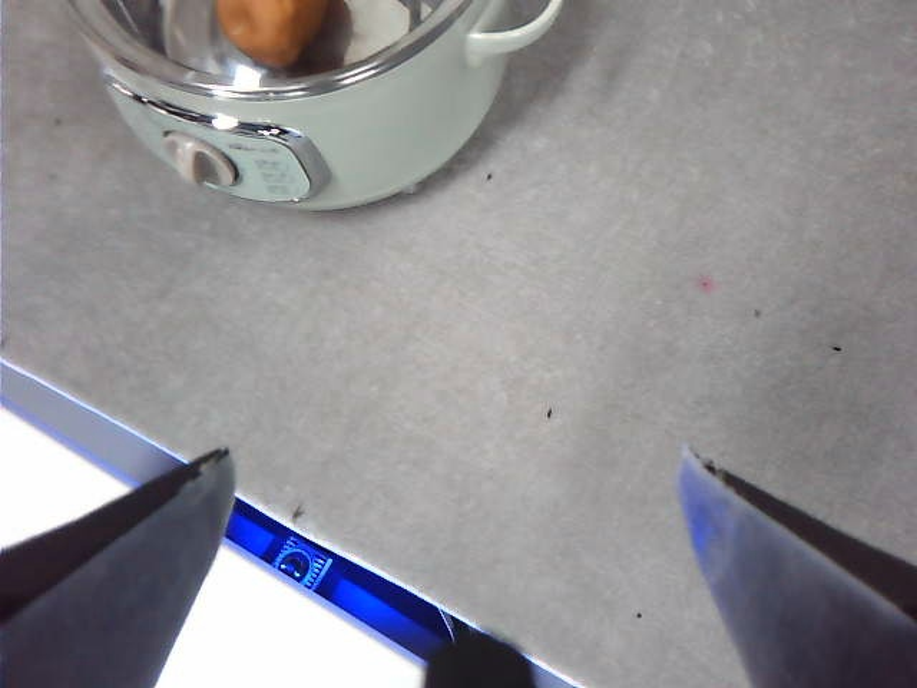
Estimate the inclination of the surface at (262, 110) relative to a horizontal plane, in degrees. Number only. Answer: 80
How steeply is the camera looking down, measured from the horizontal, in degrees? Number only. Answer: 77
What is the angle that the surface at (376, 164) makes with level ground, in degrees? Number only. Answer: 87
